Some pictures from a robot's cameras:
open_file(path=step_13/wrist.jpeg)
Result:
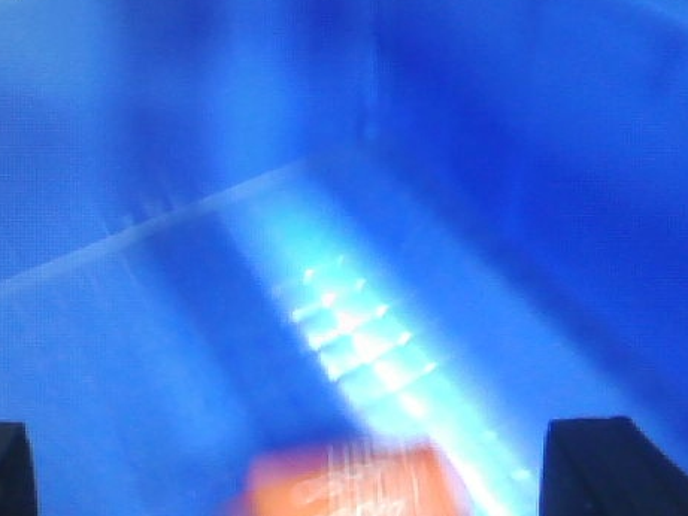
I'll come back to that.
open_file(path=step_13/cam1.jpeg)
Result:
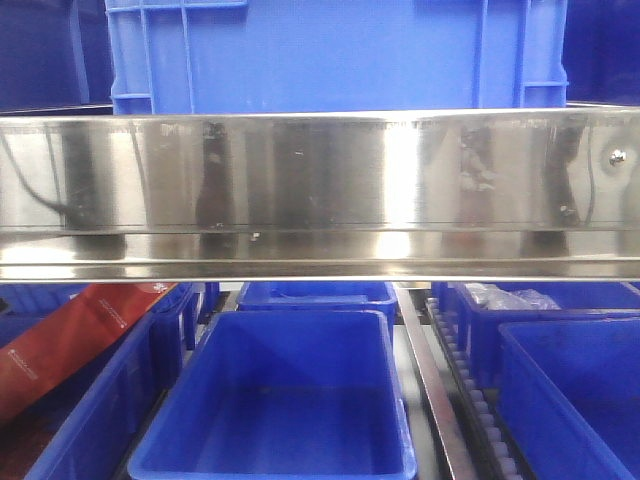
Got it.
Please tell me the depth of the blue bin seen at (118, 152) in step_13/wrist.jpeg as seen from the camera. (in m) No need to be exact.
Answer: About 0.39 metres.
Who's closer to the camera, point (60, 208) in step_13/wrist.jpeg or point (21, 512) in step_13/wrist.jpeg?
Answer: Point (21, 512) in step_13/wrist.jpeg.
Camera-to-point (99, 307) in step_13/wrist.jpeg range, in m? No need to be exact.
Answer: About 0.39 metres.
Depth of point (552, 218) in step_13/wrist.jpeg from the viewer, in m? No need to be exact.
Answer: About 0.37 metres.
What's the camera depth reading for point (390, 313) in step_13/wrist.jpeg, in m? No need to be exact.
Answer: About 0.38 metres.
